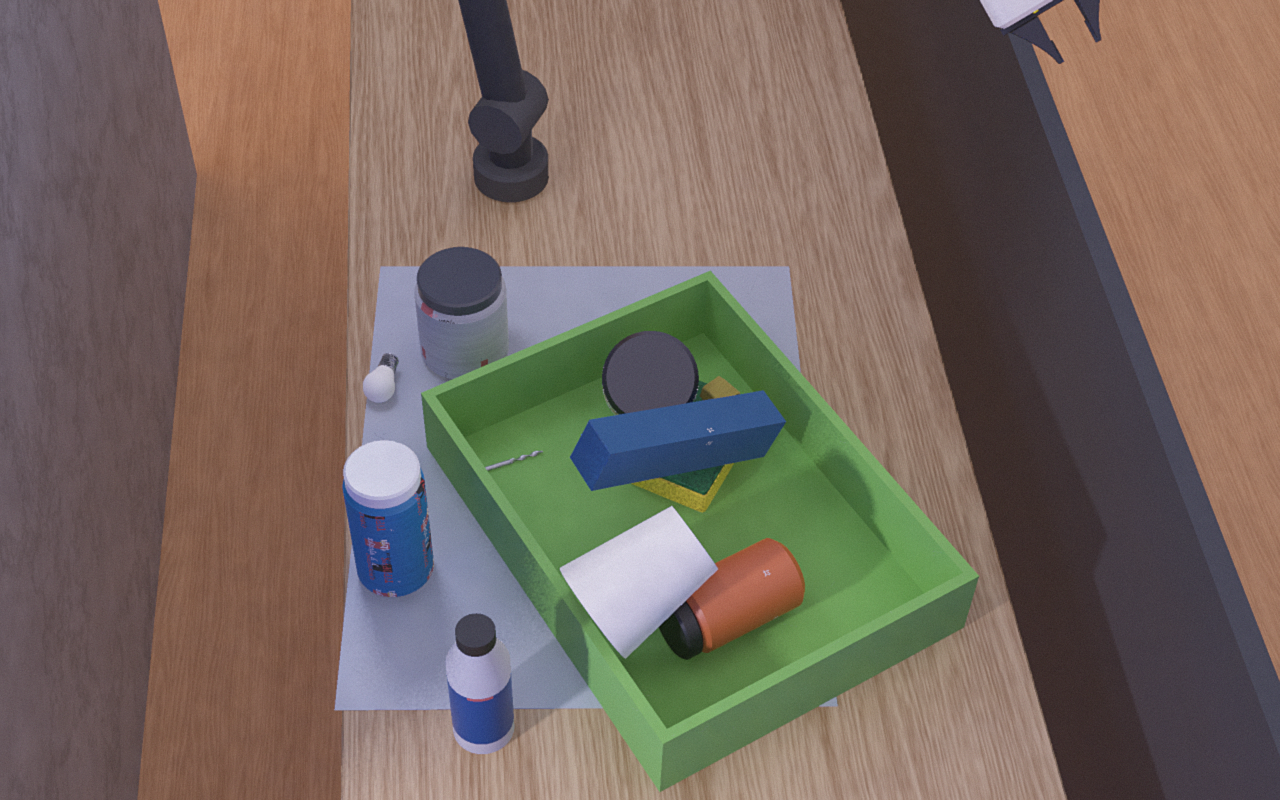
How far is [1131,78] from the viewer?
3309 mm

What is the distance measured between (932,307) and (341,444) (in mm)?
1022

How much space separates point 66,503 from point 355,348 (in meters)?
0.551

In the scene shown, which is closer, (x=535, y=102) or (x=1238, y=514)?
(x=535, y=102)

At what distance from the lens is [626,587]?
1345mm

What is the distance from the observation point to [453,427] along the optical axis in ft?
4.928

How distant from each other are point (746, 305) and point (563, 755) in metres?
0.520

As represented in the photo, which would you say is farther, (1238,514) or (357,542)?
(1238,514)

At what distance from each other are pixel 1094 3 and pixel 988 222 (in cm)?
43.3

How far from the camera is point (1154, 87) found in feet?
10.804

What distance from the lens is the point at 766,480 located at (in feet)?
5.131

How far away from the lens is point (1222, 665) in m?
1.297

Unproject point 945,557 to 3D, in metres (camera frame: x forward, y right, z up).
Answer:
(1.431, 0.249, -0.128)

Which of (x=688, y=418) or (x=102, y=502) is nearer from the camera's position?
(x=688, y=418)

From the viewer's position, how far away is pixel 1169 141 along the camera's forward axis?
3193 mm

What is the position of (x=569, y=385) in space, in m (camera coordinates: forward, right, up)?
(1.620, -0.065, 0.013)

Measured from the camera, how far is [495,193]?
178.5cm

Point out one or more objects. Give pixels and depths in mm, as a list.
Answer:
- jar [736, 599]: 1411 mm
- box [676, 439]: 1445 mm
